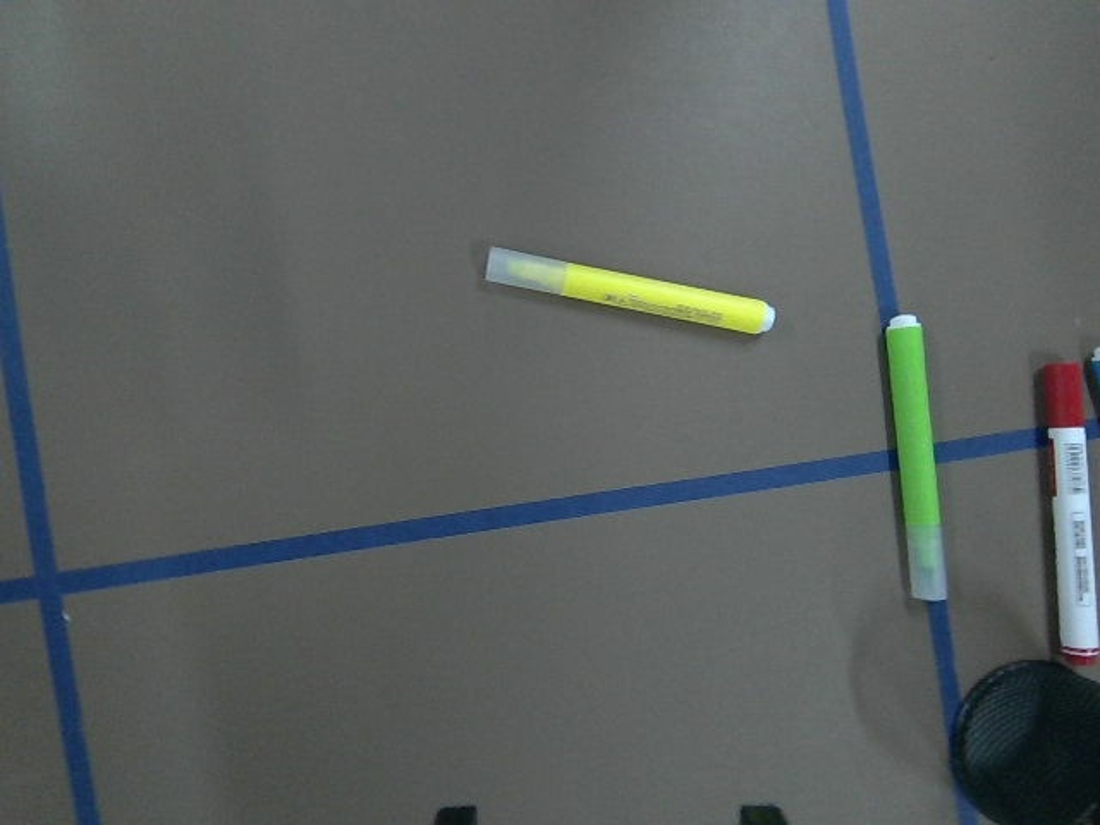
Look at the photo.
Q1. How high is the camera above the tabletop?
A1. ~37.0 centimeters

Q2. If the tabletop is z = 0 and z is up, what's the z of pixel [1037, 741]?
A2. ~1.7 centimeters

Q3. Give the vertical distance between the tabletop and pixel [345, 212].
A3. ~0.0 centimeters

